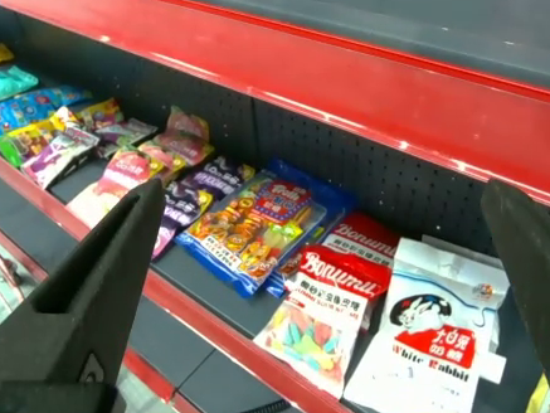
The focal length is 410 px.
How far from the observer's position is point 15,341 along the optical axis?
2.92 inches

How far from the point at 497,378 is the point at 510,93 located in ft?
1.428

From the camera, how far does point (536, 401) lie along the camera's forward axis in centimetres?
45.9

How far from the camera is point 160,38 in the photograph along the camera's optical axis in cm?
25.7

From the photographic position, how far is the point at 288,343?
51.3 cm

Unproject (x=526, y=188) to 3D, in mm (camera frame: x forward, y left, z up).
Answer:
(160, -100, 7)

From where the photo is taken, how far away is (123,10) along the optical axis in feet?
0.884

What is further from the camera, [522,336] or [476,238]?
[476,238]

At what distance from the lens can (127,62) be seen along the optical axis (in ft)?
2.982

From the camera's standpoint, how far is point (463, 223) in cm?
59.8

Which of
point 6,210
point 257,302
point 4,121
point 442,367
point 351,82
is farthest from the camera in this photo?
point 6,210

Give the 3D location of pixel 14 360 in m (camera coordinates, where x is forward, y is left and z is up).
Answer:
(0.071, 0.044, -0.026)

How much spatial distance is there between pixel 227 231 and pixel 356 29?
47.5 centimetres

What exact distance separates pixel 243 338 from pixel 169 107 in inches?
21.90

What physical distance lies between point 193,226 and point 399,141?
506 millimetres

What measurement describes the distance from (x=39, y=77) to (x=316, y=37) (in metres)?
1.192

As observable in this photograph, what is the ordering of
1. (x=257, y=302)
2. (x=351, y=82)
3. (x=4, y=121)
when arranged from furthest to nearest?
(x=4, y=121)
(x=257, y=302)
(x=351, y=82)

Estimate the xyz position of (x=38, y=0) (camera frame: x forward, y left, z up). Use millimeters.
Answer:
(326, 183, 160)

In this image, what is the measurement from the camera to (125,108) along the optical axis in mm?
1015

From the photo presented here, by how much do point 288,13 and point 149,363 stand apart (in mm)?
918

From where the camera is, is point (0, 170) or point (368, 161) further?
point (0, 170)

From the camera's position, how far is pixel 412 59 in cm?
17.5

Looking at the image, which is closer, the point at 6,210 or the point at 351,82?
the point at 351,82
